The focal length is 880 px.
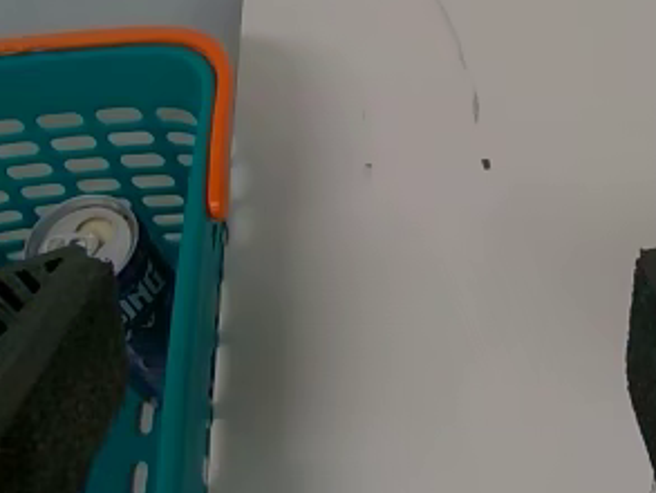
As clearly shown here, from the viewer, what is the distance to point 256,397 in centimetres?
38.6

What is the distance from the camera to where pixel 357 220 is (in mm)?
421

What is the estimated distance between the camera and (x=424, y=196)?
1.379ft

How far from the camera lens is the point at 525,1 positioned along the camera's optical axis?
0.47m

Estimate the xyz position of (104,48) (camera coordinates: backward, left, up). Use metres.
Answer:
(-0.448, 0.111, 0.100)

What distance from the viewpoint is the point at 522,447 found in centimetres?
35.4

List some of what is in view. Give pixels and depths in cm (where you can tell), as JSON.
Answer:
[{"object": "teal plastic basket", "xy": [189, 364], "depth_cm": 33.2}, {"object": "drink can", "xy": [88, 234]}]

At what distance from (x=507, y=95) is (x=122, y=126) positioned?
212 mm

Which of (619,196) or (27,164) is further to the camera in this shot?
(27,164)

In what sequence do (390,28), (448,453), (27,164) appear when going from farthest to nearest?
(27,164) → (390,28) → (448,453)

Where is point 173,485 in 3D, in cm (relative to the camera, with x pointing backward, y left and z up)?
(-30.4, 5.0, -7.9)

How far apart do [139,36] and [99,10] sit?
215mm

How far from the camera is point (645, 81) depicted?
1.410 ft

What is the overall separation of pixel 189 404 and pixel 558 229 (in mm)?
183

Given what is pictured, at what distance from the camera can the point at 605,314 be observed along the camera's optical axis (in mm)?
374

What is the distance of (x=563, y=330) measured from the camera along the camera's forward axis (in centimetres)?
37.4

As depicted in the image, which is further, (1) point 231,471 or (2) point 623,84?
(2) point 623,84

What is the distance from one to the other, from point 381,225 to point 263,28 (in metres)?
0.15
